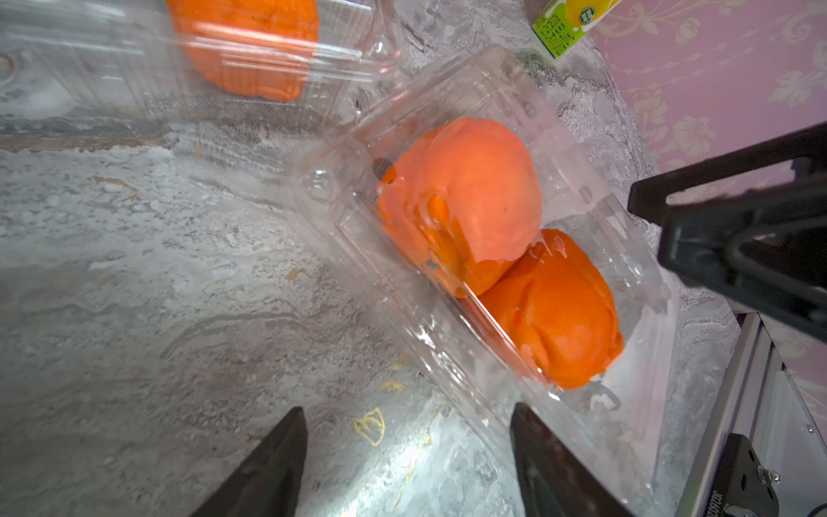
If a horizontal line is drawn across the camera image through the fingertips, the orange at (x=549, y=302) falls above it.
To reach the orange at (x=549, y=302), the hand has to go right.
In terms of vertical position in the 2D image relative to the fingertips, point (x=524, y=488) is further down.
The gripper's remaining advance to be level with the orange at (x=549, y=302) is 4.4 cm.
